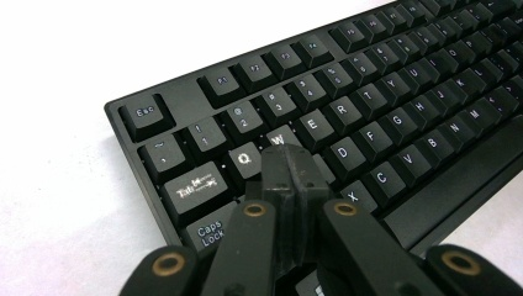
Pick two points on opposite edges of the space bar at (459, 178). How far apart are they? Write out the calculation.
True size ~ 1.5 cm
Opposite edges: (451, 167), (471, 193)
Apparent size = sqrt((471 - 451)**2 + (193 - 167)**2) = 33 px
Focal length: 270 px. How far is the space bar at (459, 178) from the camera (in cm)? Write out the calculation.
Distance = focal length * true size / apparent size = 270 * 1.5 / 33 = 12.3 cm
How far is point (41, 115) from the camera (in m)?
0.130
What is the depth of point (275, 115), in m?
0.125
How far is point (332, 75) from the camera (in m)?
0.141
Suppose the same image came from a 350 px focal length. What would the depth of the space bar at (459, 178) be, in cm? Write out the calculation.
Distance = focal length * true size / apparent size = 350 * 1.5 / 33 = 15.9 cm
